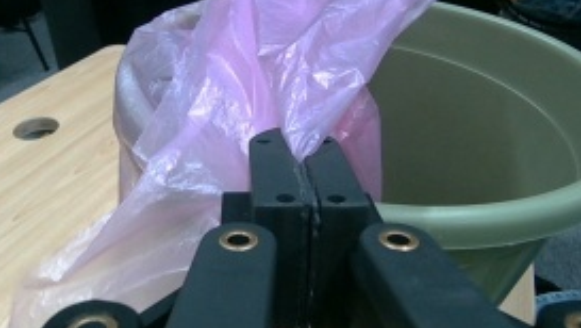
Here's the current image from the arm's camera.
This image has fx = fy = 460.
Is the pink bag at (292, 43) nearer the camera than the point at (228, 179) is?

Nope.

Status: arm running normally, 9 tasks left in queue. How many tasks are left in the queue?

9 tasks.

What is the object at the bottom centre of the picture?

A black gripper.

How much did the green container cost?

Can't tell from the photo.

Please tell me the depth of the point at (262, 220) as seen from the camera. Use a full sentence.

The point at (262, 220) has a depth from the camera of 8.4 cm.

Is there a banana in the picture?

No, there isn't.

